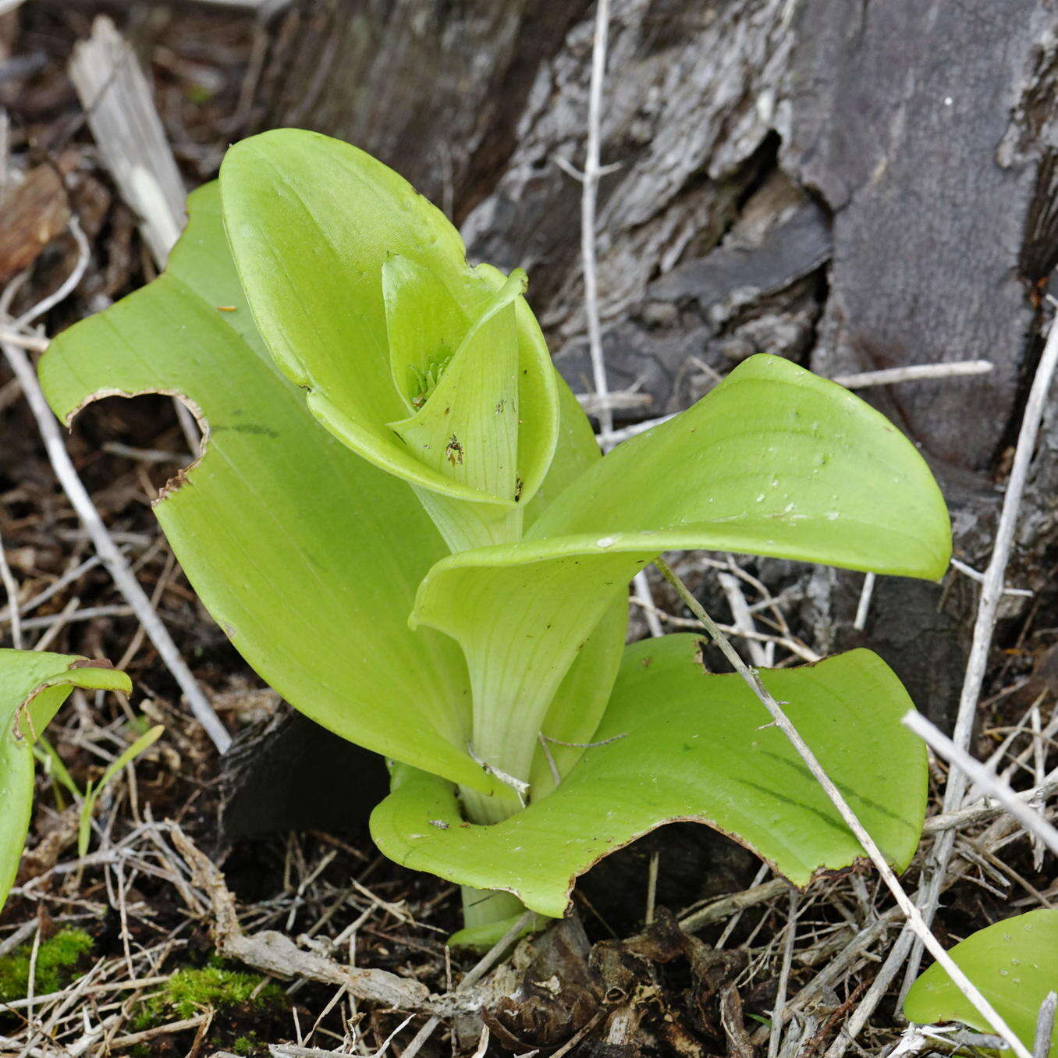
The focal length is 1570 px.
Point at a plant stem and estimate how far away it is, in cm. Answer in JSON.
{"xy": [488, 906], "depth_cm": 35.6}
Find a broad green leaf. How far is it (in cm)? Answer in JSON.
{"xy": [282, 511], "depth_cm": 34.8}
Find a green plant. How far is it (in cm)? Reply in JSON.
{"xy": [497, 535], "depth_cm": 34.0}
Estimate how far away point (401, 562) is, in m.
0.359
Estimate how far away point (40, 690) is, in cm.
29.3
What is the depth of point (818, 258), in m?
0.437
